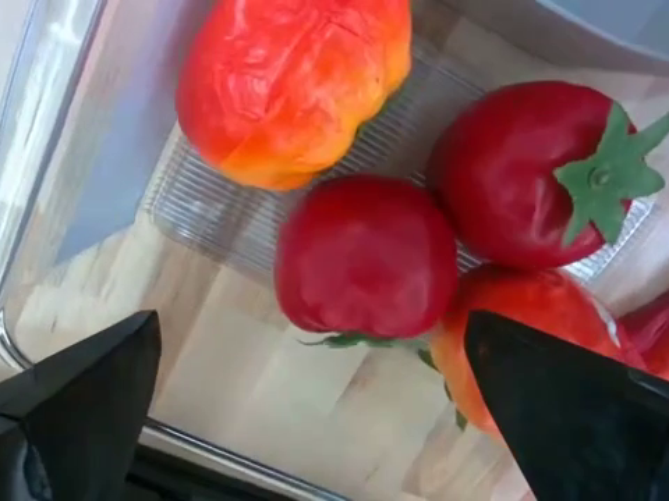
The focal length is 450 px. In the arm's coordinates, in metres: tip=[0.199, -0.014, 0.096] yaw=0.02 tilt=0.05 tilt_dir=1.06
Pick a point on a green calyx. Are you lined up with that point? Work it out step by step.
Green calyx: pixel (609, 178)
Where the gripper would land: (299, 275)
Error right in the image ≈ 0.093 m
Error up in the image ≈ 0.032 m
Image right, in the arm's axes = (cos(yaw), sin(yaw)) = (cos(0.02), sin(0.02)) = (1.000, 0.020)
Image up, in the arm's axes = (-sin(yaw), cos(yaw)) = (-0.020, 1.000)
Move = error right × image right + error up × image up = 0.093 × (1.000, 0.020) + 0.032 × (-0.020, 1.000) = (0.092, 0.034) m
New position = tip + move = (0.199, -0.014) + (0.092, 0.034) = (0.291, 0.020) m
Length of the move = √(0.092² + 0.034²) = 0.098 m
Lined up (within 0.02 m)? 0.098 ≥ 0.02, so no
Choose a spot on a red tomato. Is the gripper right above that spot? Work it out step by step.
Red tomato: pixel (365, 269)
Where the gripper would land: (299, 275)
Error right in the image ≈ 0.020 m
Error up in the image ≈ 0.004 m
Image right, in the arm's axes = (cos(yaw), sin(yaw)) = (cos(0.02), sin(0.02)) = (1.000, 0.020)
Image up, in the arm's axes = (-sin(yaw), cos(yaw)) = (-0.020, 1.000)
Move = error right × image right + error up × image up = 0.020 × (1.000, 0.020) + 0.004 × (-0.020, 1.000) = (0.020, 0.004) m
New position = tip + move = (0.199, -0.014) + (0.020, 0.004) = (0.219, -0.010) m
Length of the move = √(0.020² + 0.004²) = 0.02040 m
Lined up (within 0.02 m)? 0.02040 ≥ 0.02, so no
